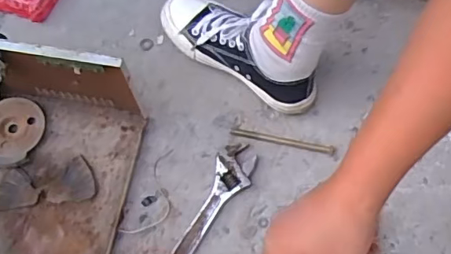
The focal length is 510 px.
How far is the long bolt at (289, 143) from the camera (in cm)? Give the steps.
Edges: (231, 129), (335, 151)
True size ≈ 14.8 cm
Apparent size = √((335 − 231)² + (151 − 129)²) = 106 px
Depth = focal length × true size / apparent size = 510 × 14.8 / 106 = 71.2 cm
